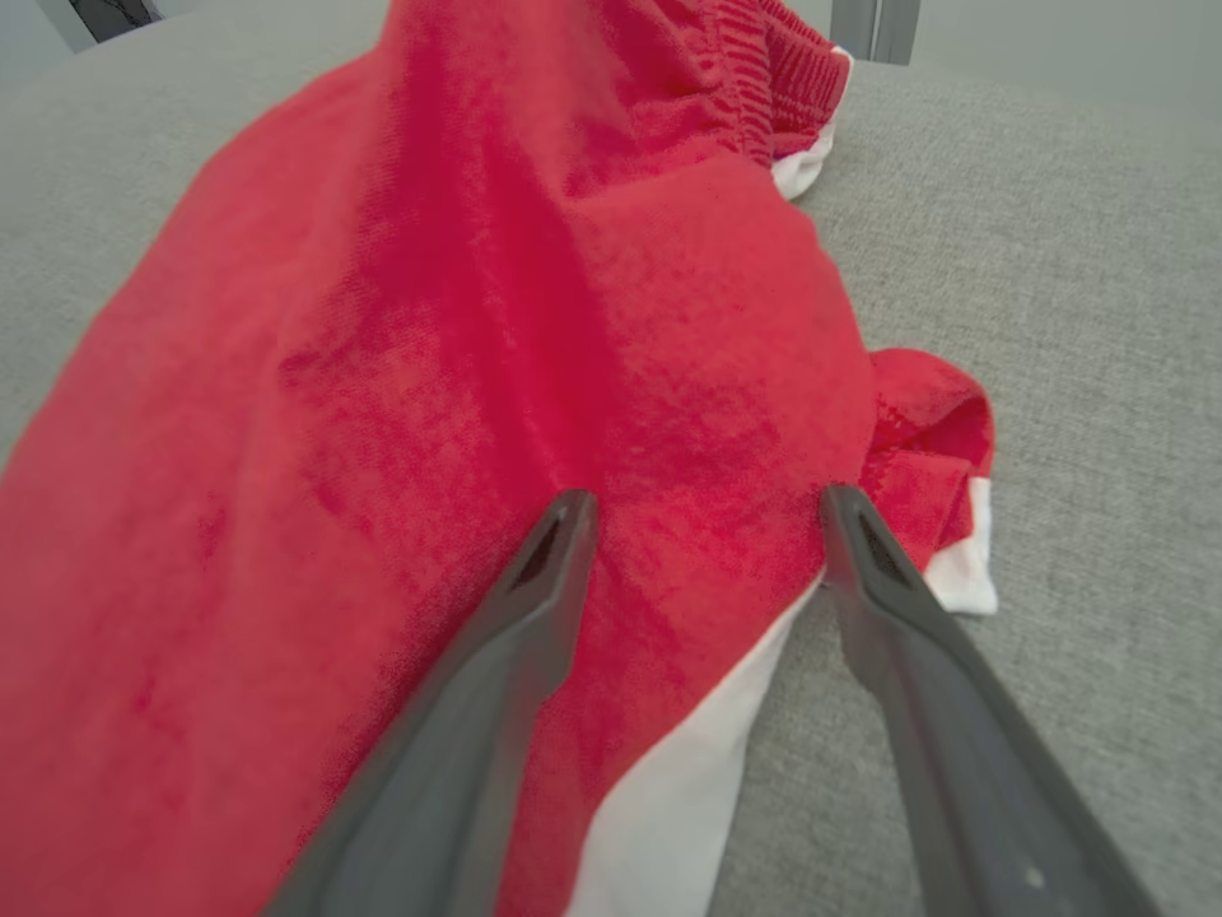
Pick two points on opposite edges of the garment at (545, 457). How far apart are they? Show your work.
True size ~ 17.3 cm
Edges: (12, 457), (989, 457)
Apparent size = 989 - 12 = 977 px
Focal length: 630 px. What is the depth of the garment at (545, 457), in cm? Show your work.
Depth = focal length * true size / apparent size = 630 * 17.3 / 977 = 11.2 cm
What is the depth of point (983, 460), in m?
0.120
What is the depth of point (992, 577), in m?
0.116
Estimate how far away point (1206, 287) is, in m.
0.160
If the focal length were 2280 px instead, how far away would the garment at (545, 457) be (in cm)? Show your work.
Depth = focal length * true size / apparent size = 2280 * 17.3 / 977 = 40.4 cm
